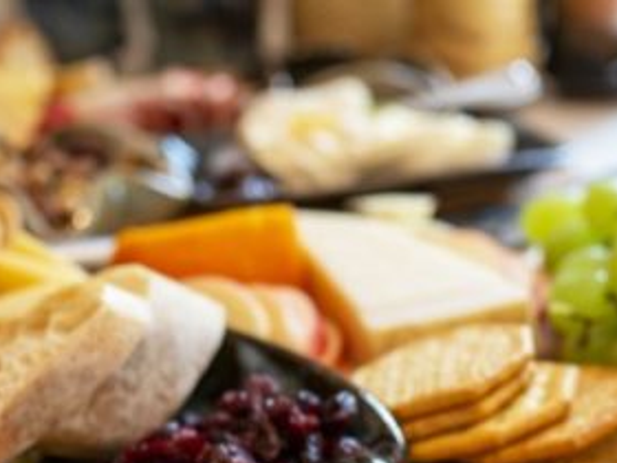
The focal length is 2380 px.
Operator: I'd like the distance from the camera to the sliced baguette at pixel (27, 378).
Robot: Close to 52 centimeters.
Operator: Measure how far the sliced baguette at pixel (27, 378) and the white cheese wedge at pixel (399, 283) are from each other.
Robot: Best guess: 13 centimeters.
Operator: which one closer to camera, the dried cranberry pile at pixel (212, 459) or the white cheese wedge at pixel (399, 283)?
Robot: It looks like the dried cranberry pile is nearer.
